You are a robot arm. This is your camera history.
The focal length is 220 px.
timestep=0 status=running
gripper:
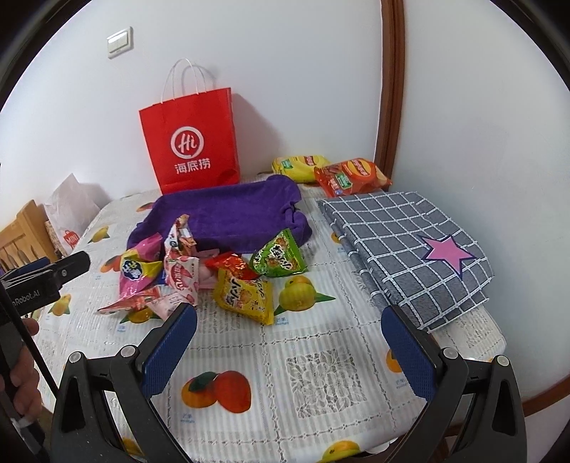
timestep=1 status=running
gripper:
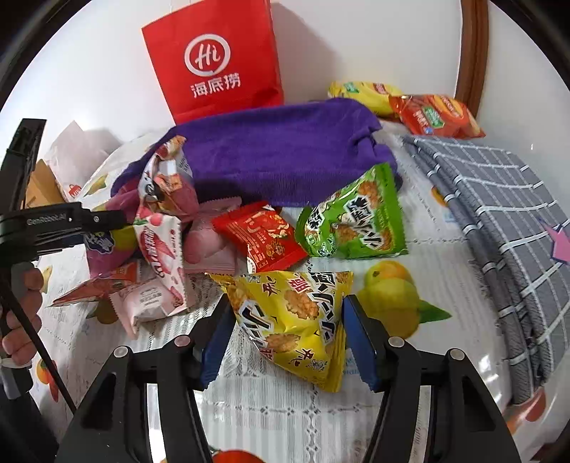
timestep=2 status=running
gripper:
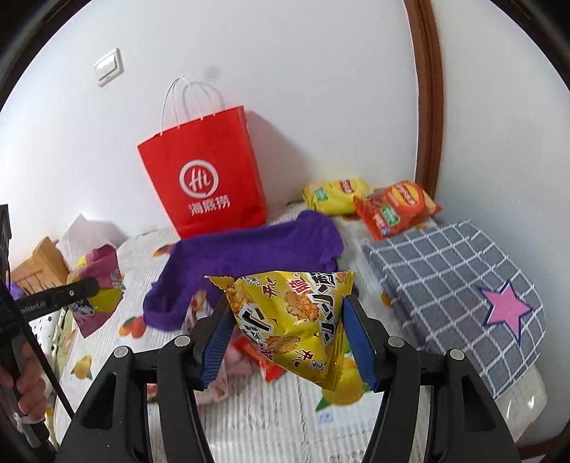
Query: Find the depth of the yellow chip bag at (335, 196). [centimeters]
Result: 48.3cm
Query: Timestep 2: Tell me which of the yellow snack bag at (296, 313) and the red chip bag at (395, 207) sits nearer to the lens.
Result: the yellow snack bag
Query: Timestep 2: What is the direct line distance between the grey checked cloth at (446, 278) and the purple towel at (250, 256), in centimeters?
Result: 35.6cm
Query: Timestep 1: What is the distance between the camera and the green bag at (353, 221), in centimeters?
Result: 13.5cm
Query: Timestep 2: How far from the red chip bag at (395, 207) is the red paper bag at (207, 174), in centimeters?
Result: 38.7cm
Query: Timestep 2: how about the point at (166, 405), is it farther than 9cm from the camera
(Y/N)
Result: N
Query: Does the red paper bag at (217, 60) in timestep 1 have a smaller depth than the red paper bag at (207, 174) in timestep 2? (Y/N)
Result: Y
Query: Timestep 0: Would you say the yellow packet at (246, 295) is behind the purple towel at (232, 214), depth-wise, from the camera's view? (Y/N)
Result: N
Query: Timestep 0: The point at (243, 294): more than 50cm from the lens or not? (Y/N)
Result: N
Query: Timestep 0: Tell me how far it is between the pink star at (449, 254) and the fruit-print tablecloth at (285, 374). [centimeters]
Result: 32.3cm
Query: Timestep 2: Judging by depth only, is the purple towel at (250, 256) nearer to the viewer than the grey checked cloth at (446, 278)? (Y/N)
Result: N
